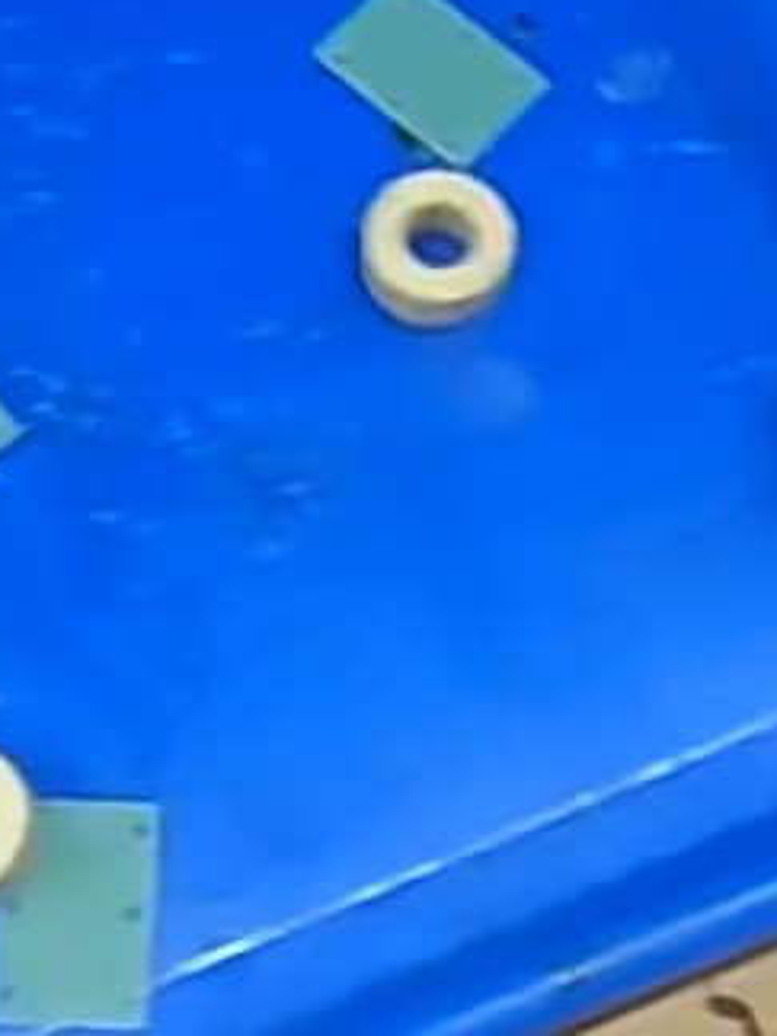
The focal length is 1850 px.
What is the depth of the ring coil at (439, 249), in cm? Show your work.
Endpoints: (359, 248), (520, 248)
Real size ≈ 3.1 cm
Size in pixels = 520 - 359 = 161 px
Distance from the camera = focal length · real size / size in pixels = 1850 · 3.1 / 161 = 35.6 cm
